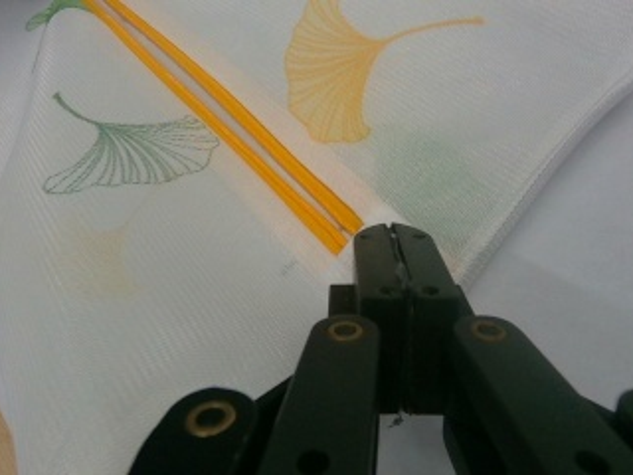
measured distance the orange zipper at (230, 123) to the spot at (574, 84): 11 centimetres
the orange zipper at (230, 123) depth (from camera): 15 centimetres
viewer distance to the spot at (574, 84): 12 centimetres
the spot at (544, 242) to the spot at (44, 92) straight line: 21 centimetres
estimated 3D distance, the spot at (34, 135) to the spot at (630, 210): 21 centimetres
the spot at (630, 210) camera distance: 9 centimetres
the spot at (315, 285) z distance from camera: 10 centimetres
